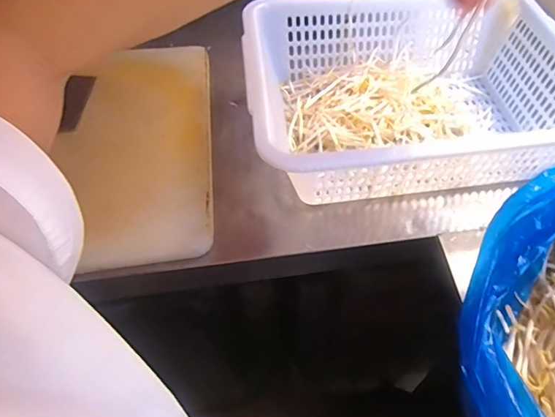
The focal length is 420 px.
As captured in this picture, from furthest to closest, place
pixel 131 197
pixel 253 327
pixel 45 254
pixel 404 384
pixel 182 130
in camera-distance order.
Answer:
pixel 404 384 → pixel 253 327 → pixel 182 130 → pixel 131 197 → pixel 45 254

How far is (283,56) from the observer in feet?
1.879

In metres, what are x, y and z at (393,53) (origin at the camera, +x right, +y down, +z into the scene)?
(0.162, -0.216, 0.572)

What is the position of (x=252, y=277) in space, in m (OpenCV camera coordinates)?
(-0.025, 0.074, 0.461)

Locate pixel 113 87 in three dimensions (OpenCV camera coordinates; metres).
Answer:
(-0.205, -0.154, 0.567)

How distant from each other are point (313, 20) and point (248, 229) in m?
0.288

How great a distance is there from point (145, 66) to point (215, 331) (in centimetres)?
36.8

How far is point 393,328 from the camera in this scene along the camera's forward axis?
675 millimetres

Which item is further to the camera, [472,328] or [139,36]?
[472,328]

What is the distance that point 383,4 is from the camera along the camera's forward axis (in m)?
0.542

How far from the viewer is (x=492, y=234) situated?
12.34 inches

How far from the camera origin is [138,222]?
1.485ft

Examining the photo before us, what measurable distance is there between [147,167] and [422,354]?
0.503 m

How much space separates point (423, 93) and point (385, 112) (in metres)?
0.067

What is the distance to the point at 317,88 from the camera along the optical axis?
0.568m

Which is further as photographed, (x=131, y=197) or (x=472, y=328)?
(x=131, y=197)

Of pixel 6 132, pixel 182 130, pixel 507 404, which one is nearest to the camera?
pixel 6 132

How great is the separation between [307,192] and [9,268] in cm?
30.2

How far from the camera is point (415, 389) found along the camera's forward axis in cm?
66.2

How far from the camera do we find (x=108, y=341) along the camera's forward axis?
24.1 centimetres

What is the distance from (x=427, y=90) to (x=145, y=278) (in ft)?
1.339

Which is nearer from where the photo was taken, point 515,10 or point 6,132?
point 6,132

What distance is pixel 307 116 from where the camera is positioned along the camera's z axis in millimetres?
535
